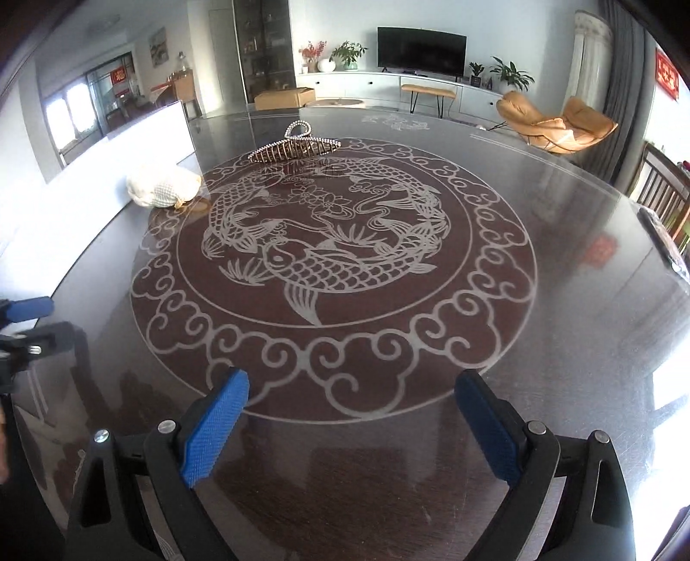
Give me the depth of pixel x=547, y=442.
About 55 millimeters
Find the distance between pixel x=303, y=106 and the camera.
About 2219 millimeters
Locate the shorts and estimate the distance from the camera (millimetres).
I can't tell, because I don't see any shorts.
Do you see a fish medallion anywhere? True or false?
True
